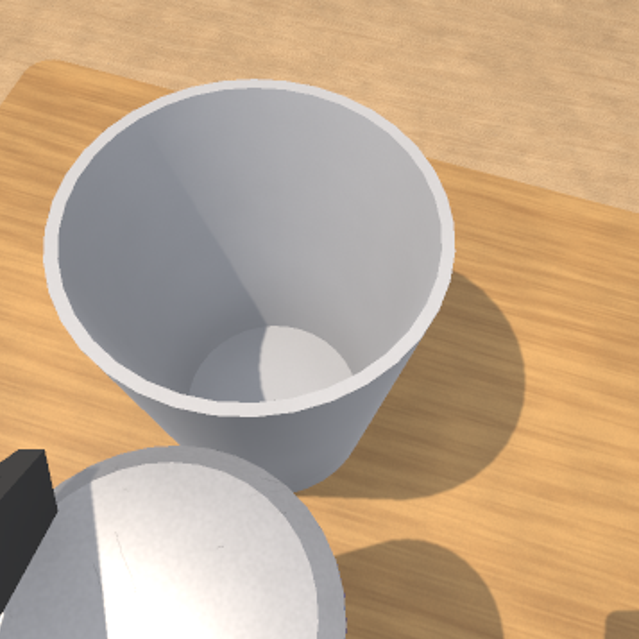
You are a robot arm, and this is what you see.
1. What's the sideways correction so the jaws line up with pixel [536, 453], in centimeters? A rough figure will do. Number only. Positive means right.
5
2. Tell me the sideways distance I'd have to cover to line up with the cup. (Unit: centimeters) A rough figure will do. Number only. Use signs: + is right.
-4
3. Is pixel [18, 323] sitting left or right of the fingertips?
left
4. Which way is pixel [587, 369] from the gripper, left or right?
right
5. Question for the scene: gripper goes 20 cm ahead in its facing direction — is the cup still beyond it? (Y/N)
N
6. How much more must the gripper move forward for its fingers to be level with pixel [587, 369], in centimeters? A rough figure will do. Number only.
16
